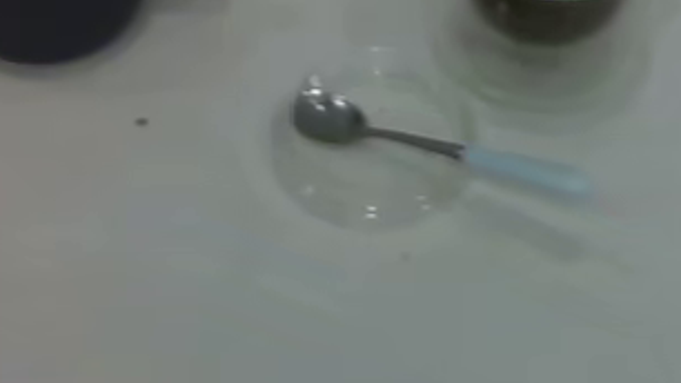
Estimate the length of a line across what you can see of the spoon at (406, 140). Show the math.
True size: about 13.1 cm
Opposite edges: (295, 104), (585, 199)
Size in the image = sqrt((585 - 295)^2 + (199 - 104)^2) = 305 px
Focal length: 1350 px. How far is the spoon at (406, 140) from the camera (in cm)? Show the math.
Depth = focal length * true size / size in the image = 1350 * 13.1 / 305 = 58.0 cm
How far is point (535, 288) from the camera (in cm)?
54.5
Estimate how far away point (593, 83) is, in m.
0.603
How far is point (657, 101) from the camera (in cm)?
60.0
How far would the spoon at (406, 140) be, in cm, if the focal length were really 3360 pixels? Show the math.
Depth = focal length * true size / size in the image = 3360 * 13.1 / 305 = 144.3 cm
